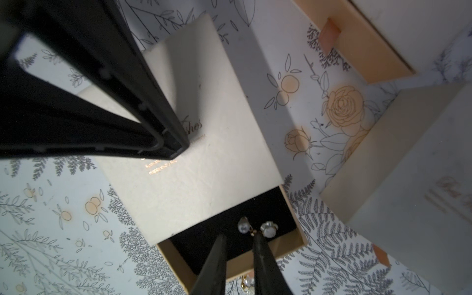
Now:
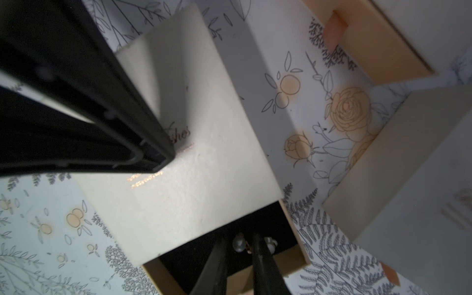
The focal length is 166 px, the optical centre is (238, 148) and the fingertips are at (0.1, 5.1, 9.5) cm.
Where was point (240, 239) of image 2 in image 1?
[244, 222]
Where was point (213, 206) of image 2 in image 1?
[221, 191]
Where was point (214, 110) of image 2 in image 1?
[223, 105]
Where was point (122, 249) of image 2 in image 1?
[138, 231]
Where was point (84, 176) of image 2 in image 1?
[109, 162]
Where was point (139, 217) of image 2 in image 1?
[155, 200]
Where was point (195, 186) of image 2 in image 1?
[206, 173]
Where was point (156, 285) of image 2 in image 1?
[169, 264]
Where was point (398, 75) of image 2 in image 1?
[386, 75]
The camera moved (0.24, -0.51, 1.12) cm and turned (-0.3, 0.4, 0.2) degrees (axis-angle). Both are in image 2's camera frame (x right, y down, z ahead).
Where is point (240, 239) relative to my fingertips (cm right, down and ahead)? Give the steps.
In image 1: (244, 222)
Lens distortion: small
Without the rotation = (244, 222) rotated by (0.3, -0.4, -0.2) degrees = (243, 221)
Shift in y = 221 - 239 = -18 px
Pixels from centre = 221 - 148 = 73 px
Depth = (focal length * move down - pixels from centre * move ahead) / shift = (166 * (-0.51) - 73 * 1.12) / (-18) = (-84.66 - 81.76) / (-18) = -166.42 / (-18) = 9.2 cm
Right of the camera: about 0.1 cm
Down from the camera: about 4.7 cm
Offset = (right, down, depth) - fingertips = (0.1, 4.7, 9.2) - (0.1, 5.1, 9.5) = (0.0, -0.4, -0.3) cm
Would closing now pinch that exact spot? yes
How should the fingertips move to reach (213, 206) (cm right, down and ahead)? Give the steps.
In image 1: (221, 191)
Lens distortion: small
Without the rotation = (221, 191) rotated by (0.3, -0.4, -0.2) degrees = (220, 190)
Shift in y = 190 - 206 = -16 px
Pixels from centre = 190 - 148 = 42 px
Depth = (focal length * move down - pixels from centre * move ahead) / shift = (166 * (-0.51) - 42 * 1.12) / (-16) = (-84.66 - 47.04) / (-16) = -131.7 / (-16) = 8.2 cm
Right of the camera: about -1.2 cm
Down from the camera: about 2.7 cm
Offset = (right, down, depth) - fingertips = (-1.2, 2.7, 8.2) - (0.1, 5.1, 9.5) = (-1.3, -2.4, -1.3) cm
Would closing now pinch that exact spot? no
